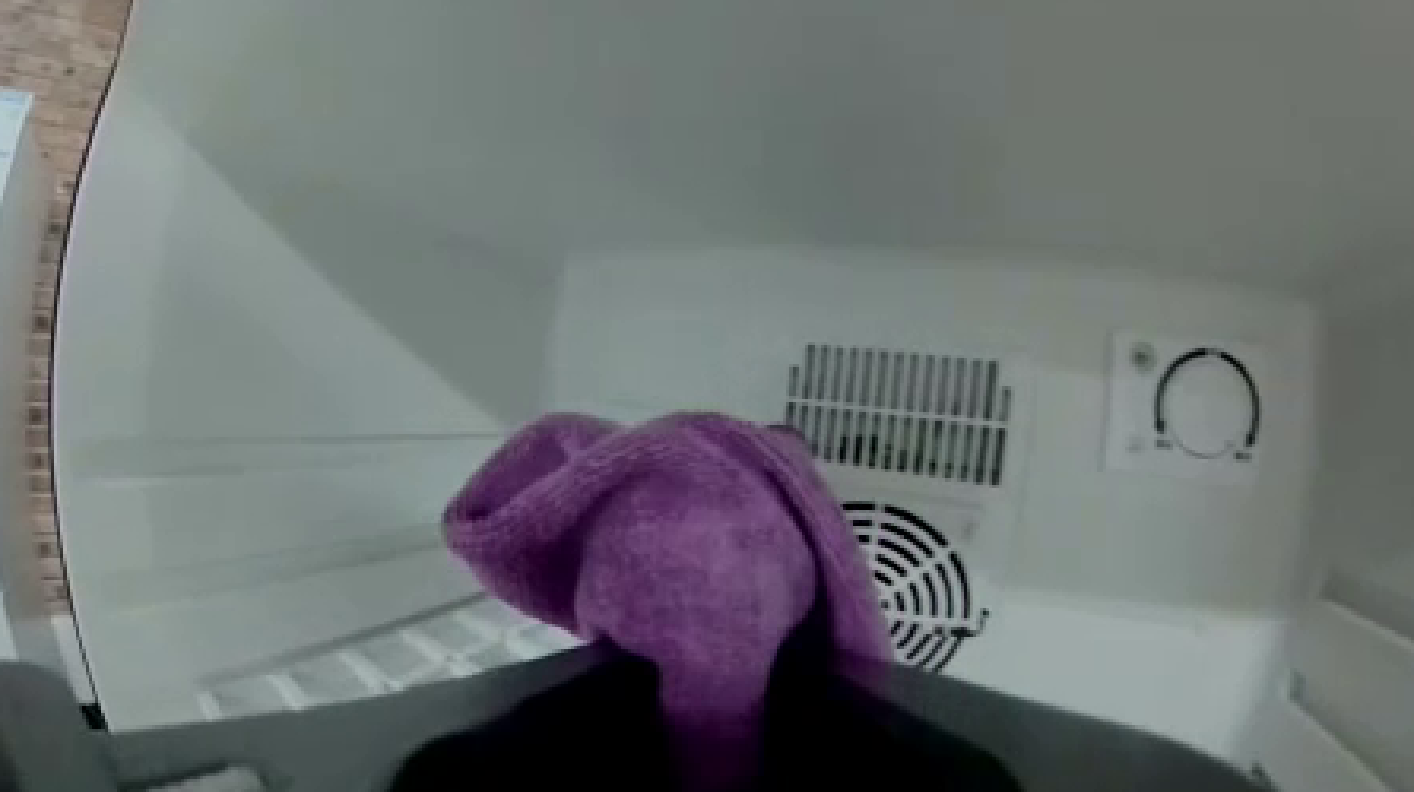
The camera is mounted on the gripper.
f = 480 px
What is the maximum extent of the vent at x=867, y=407 in mm?
84 mm
Do you know how wide the vent at x=867, y=407 is in mm?
45 mm
Give the 3D distance separating the purple cloth at x=689, y=543 and the vent at x=867, y=407. (in mm)
117 mm
Work out how far the purple cloth at x=689, y=543 is from the camera's viewpoint. (in mm)
87 mm
